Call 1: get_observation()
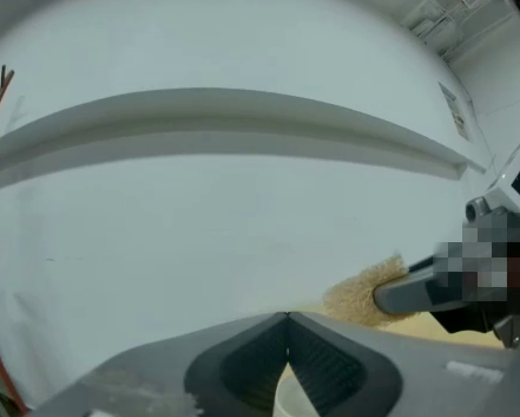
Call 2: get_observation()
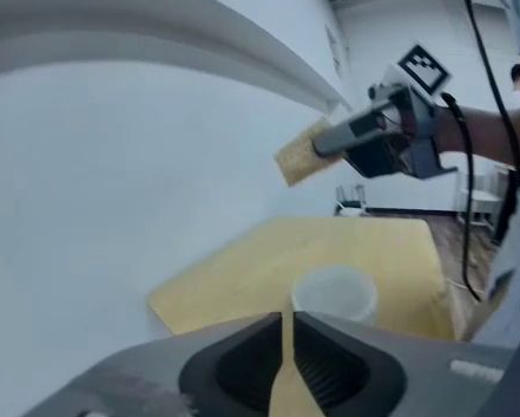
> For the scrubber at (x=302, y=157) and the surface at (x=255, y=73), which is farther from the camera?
surface at (x=255, y=73)
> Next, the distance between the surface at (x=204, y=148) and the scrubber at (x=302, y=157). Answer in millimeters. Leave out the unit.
427
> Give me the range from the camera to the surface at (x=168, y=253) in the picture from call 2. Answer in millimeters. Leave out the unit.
456
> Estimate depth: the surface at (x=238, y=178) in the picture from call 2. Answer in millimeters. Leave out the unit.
673
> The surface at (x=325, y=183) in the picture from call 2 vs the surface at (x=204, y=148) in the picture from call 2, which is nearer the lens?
surface at (x=204, y=148) in the picture from call 2
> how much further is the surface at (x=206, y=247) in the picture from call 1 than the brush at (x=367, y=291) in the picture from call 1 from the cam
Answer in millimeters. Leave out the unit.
440
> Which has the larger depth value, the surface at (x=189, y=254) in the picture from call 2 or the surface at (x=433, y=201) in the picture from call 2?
surface at (x=433, y=201) in the picture from call 2
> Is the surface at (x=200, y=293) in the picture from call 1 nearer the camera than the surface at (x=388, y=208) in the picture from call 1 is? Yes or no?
yes
